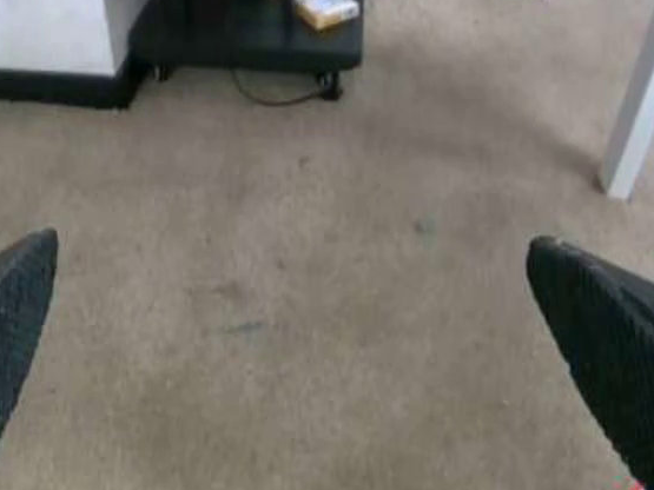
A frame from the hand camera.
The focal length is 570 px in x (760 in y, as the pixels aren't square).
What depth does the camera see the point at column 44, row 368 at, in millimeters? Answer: 620
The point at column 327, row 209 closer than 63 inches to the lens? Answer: yes
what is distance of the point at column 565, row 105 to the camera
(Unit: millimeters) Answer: 1041
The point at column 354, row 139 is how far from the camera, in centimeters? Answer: 94.1
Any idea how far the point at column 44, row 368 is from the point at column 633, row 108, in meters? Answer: 0.794
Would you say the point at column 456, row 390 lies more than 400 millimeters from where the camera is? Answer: yes
